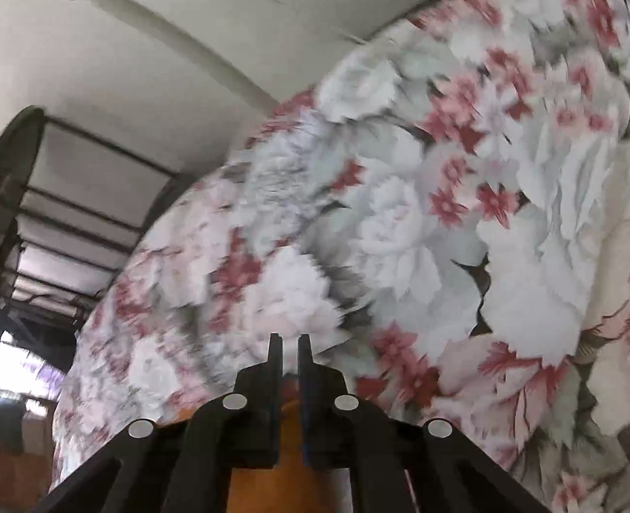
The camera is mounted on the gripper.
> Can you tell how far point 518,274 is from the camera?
about 9.3 centimeters
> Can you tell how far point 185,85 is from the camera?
about 49.1 centimeters
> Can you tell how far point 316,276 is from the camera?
about 14.8 centimeters
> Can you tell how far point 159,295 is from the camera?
about 25.4 centimeters
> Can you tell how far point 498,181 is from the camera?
about 10.1 centimeters
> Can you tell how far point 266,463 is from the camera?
about 6.3 centimeters
